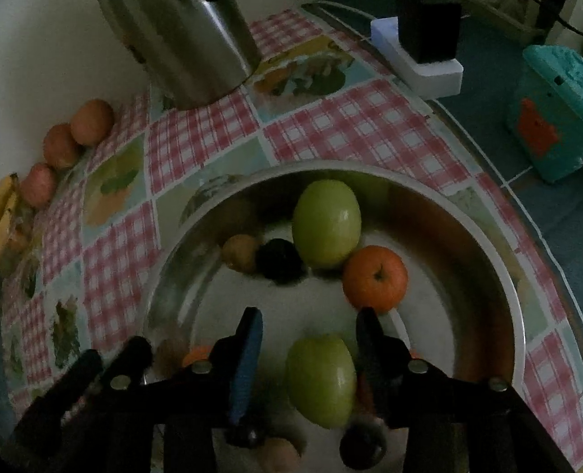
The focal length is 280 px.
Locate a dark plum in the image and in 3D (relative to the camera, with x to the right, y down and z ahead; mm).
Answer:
[279, 260], at (-7, 14, 163)

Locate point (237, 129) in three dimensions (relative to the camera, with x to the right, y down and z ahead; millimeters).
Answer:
(-51, -99, 240)

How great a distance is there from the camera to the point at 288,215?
0.607ft

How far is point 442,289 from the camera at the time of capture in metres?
0.144

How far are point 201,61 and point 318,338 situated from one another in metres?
0.270

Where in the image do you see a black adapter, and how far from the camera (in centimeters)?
(425, 42), 15.9 centimeters

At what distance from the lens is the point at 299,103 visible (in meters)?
0.231

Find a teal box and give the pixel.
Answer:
[565, 114]

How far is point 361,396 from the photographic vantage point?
4.88 inches

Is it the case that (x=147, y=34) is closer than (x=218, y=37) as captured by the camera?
Yes

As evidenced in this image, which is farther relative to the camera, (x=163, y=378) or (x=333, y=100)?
(x=333, y=100)

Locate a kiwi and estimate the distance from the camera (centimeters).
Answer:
(241, 252), 16.9 centimeters

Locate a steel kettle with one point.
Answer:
(172, 20)

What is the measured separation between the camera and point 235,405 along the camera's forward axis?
0.240 feet

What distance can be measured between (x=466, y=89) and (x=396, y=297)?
207mm

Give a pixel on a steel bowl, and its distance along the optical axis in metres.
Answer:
(479,245), 0.120 metres

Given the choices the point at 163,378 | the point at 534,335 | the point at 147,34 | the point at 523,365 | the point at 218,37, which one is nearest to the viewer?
the point at 523,365

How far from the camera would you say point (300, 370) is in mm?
124

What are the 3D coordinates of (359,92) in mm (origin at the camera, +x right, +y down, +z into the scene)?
(59, -128, 217)

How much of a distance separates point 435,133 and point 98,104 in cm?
43.5

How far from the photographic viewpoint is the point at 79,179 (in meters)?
0.316

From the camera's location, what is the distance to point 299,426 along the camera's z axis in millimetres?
143

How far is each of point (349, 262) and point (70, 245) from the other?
1.105ft
